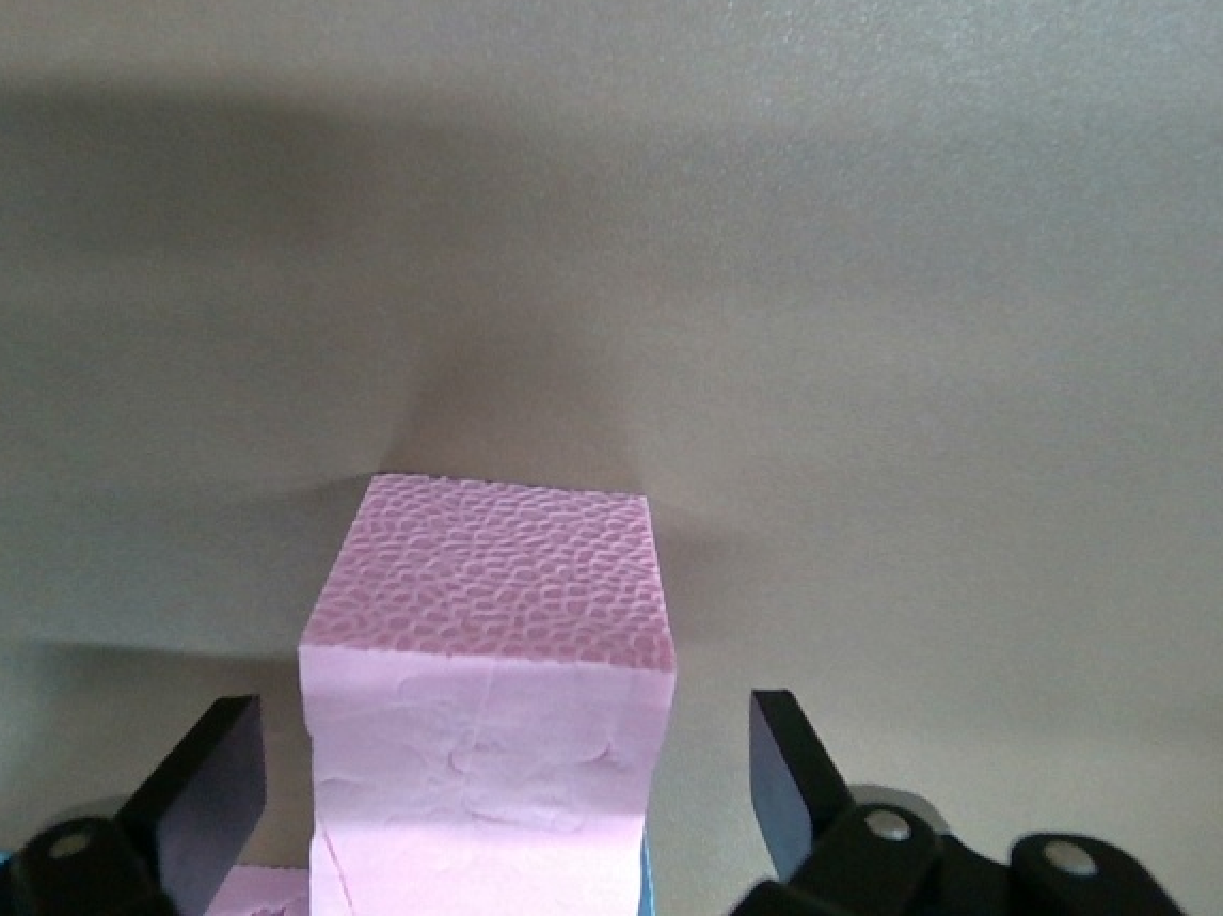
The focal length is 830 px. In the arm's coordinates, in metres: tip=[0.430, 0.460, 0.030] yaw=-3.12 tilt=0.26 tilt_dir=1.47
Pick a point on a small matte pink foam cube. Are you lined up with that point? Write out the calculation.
Small matte pink foam cube: at (489, 712)
Going straight down, the gripper lands at: (508, 707)
Error right in the image ~ 0.001 m
Error up in the image ~ 0.024 m
Image right, in the arm's axes = (cos(yaw), sin(yaw)) = (cos(-3.12), sin(-3.12)) = (-1.000, -0.022)
Image up, in the arm's axes = (-sin(yaw), cos(yaw)) = (0.022, -1.000)
Move = error right * image right + error up * image up = 0.001 * (-1.000, -0.022) + 0.024 * (0.022, -1.000) = (0.000, -0.024) m
Goal = tip + move = (0.430, 0.460) + (0.000, -0.024) = (0.430, 0.436) m
Length of the move = sqrt(0.000**2 + (-0.024)**2) = 0.024 m
Lined up (within 0.02 m)? 0.024 >= 0.02, so no
